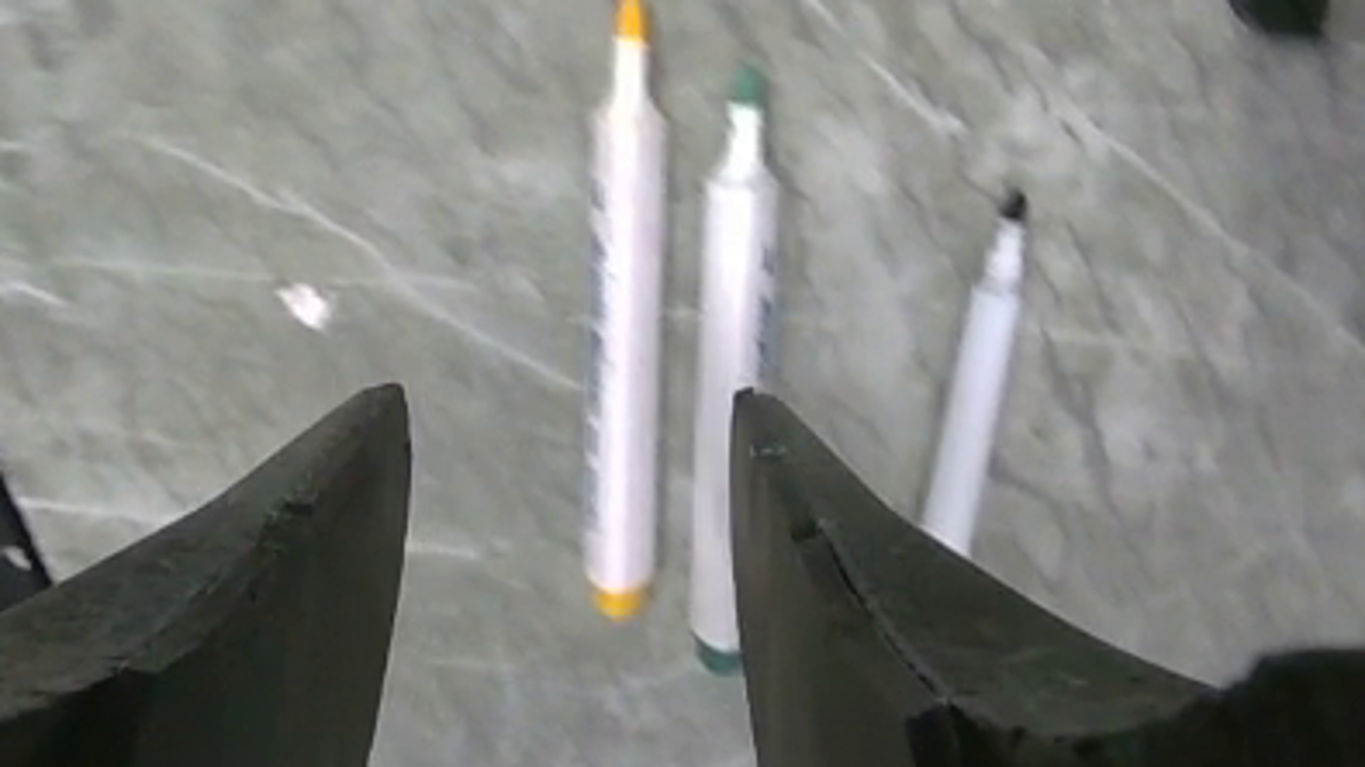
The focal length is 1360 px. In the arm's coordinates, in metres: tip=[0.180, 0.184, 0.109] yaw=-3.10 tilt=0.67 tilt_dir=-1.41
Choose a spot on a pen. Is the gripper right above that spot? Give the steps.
Pen: pixel (741, 191)
Going straight down, the gripper lands at: (632, 255)
Offset right in the image ≈ 0.018 m
Offset up in the image ≈ 0.010 m
Image right, in the arm's axes = (cos(yaw), sin(yaw)) = (cos(-3.10), sin(-3.10)) = (-0.999, -0.042)
Image up, in the arm's axes = (-sin(yaw), cos(yaw)) = (0.042, -0.999)
Move = offset right * image right + offset up * image up = 0.018 * (-0.999, -0.042) + 0.010 * (0.042, -0.999) = (-0.018, -0.011) m
Goal = tip + move = (0.180, 0.184) + (-0.018, -0.011) = (0.162, 0.173) m
Distance to move = sqrt((-0.018)^2 + (-0.011)^2) = 0.021 m
Lined up (within 0.02 m)? 0.021 >= 0.02, so no
